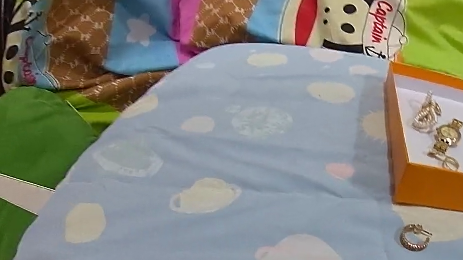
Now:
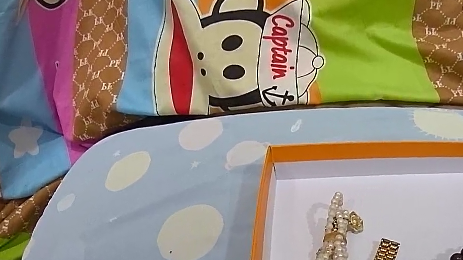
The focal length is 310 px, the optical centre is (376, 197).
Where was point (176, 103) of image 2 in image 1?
[297, 37]
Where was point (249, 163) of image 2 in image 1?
[367, 74]
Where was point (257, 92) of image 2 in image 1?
[361, 46]
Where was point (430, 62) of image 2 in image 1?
out of view
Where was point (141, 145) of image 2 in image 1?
[275, 50]
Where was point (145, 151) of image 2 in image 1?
[280, 53]
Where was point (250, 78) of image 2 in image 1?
[357, 36]
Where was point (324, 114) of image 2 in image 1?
hidden
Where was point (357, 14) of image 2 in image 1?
[435, 15]
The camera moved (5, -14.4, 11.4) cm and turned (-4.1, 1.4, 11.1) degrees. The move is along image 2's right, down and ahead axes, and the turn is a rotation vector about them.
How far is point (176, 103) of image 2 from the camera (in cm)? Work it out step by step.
Same point in image 1: (297, 37)
Lens distortion: too large to triangulate
Estimated depth ≈ 30.1 cm
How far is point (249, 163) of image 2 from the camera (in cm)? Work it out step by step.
Same point in image 1: (367, 74)
Lens distortion: too large to triangulate
Estimated depth ≈ 23.5 cm
